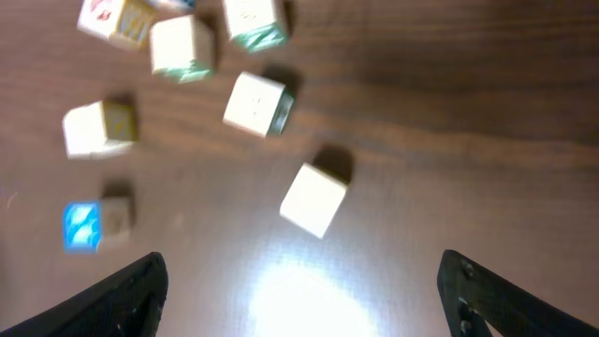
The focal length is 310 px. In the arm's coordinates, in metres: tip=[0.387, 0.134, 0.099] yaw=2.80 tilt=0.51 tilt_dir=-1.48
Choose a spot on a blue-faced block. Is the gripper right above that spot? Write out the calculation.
Blue-faced block: pixel (83, 226)
Spot straight below the gripper: (329, 232)
Offset right in the image ≈ -0.174 m
Offset up in the image ≈ -0.006 m
Image right, in the arm's axes = (cos(yaw), sin(yaw)) = (cos(2.80), sin(2.80)) = (-0.942, 0.335)
Image up, in the arm's axes = (-sin(yaw), cos(yaw)) = (-0.335, -0.942)
Move = offset right × image right + offset up × image up = -0.174 × (-0.942, 0.335) + (-0.006) × (-0.335, -0.942) = (0.166, -0.053) m
Target = tip + move = (0.387, 0.134) + (0.166, -0.053) = (0.553, 0.081) m
Distance to move = √(0.166² + (-0.053)²) = 0.174 m
Lined up (within 0.02 m)? 0.174 ≥ 0.02, so no
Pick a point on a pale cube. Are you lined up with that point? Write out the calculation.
Pale cube: pixel (314, 198)
Spot straight below the gripper: (329, 232)
Offset right in the image ≈ -0.009 m
Offset up in the image ≈ 0.018 m
Image right, in the arm's axes = (cos(yaw), sin(yaw)) = (cos(2.80), sin(2.80)) = (-0.942, 0.335)
Image up, in the arm's axes = (-sin(yaw), cos(yaw)) = (-0.335, -0.942)
Move = offset right × image right + offset up × image up = -0.009 × (-0.942, 0.335) + 0.018 × (-0.335, -0.942) = (0.002, -0.020) m
Target = tip + move = (0.387, 0.134) + (0.002, -0.020) = (0.389, 0.114) m
Distance to move = √(0.002² + (-0.020)²) = 0.02010 m
Lined up (within 0.02 m)? 0.02010 ≥ 0.02, so no
